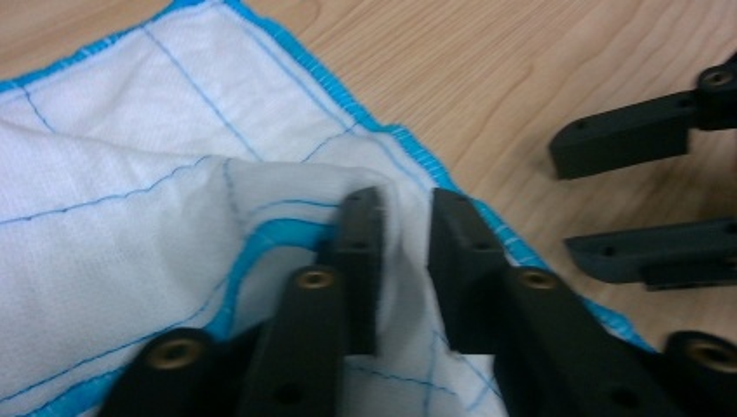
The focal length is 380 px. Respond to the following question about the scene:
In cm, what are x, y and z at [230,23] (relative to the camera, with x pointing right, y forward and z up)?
(-5.7, 15.5, 7.7)

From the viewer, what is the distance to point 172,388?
5.1 centimetres

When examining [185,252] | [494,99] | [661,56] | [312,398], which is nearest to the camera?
[312,398]

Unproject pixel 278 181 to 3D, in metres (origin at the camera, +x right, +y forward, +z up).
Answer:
(-0.025, 0.107, 0.008)

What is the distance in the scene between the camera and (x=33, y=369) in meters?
0.09

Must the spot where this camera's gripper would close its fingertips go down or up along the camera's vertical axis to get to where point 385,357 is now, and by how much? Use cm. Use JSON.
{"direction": "down", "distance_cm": 2.8}

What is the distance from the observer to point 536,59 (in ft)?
0.58

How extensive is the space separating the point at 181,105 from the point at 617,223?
167mm

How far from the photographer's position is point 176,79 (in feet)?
0.45

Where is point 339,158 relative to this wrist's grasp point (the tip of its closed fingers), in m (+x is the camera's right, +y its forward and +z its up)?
(-0.020, 0.017, 0.025)

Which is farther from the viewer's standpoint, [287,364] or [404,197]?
[404,197]

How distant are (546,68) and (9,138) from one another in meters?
0.21

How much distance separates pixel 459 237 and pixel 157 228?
76 millimetres

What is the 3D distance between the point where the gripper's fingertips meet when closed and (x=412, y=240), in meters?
0.005

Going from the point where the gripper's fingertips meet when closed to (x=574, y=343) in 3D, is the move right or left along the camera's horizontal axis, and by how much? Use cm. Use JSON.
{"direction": "right", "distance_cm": 2.0}

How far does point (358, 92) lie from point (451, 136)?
41mm

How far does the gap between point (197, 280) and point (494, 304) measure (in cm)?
7.0

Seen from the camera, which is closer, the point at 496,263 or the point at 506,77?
the point at 496,263

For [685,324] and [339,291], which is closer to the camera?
[339,291]

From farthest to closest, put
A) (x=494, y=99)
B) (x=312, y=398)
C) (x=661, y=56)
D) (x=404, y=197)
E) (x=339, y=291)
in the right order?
1. (x=661, y=56)
2. (x=494, y=99)
3. (x=404, y=197)
4. (x=339, y=291)
5. (x=312, y=398)

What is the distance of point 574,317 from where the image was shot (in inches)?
2.35

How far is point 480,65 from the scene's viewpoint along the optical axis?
0.17 meters

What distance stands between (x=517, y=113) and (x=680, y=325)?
0.10m

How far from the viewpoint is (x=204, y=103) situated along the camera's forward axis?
0.14 metres

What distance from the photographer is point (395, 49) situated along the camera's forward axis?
0.548ft

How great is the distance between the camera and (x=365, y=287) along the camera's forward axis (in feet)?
0.25

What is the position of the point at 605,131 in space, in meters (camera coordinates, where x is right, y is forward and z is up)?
(0.076, 0.121, 0.025)
